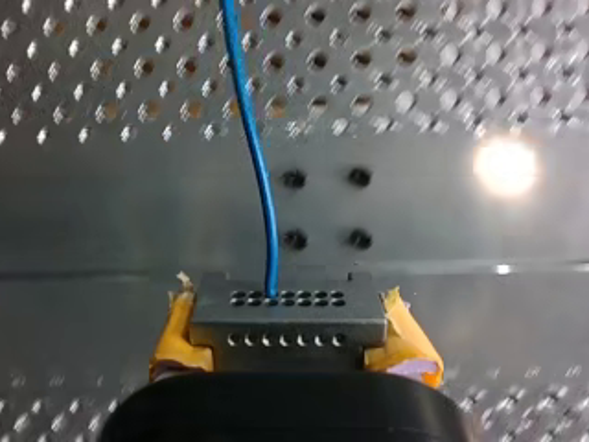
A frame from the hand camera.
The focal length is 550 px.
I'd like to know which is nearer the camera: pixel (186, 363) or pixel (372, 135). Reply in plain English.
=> Pixel (186, 363) is closer.
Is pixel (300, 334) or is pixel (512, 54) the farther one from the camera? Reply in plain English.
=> Pixel (512, 54) is the farther one.
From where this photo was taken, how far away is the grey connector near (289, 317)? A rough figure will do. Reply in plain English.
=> Its depth is about 5 inches.
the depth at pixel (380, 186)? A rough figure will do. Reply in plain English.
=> It's 10 inches away.
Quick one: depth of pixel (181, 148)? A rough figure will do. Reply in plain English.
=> I'd estimate 10 inches.
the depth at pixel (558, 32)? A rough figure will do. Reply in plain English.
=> It's 10 inches away.
